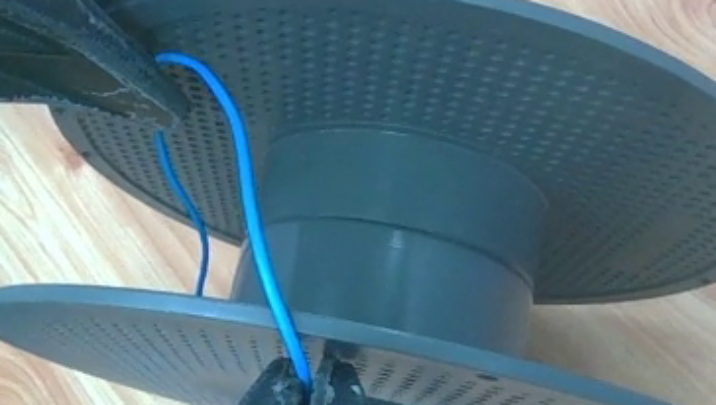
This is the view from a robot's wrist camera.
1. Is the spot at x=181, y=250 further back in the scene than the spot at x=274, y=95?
Yes.
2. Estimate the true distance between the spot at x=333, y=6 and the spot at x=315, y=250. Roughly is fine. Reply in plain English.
Around 5 centimetres.
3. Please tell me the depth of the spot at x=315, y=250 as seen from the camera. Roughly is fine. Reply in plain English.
It's 18 centimetres away.
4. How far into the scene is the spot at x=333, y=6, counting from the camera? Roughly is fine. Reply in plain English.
16 centimetres, roughly.
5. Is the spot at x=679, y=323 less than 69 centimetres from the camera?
Yes.
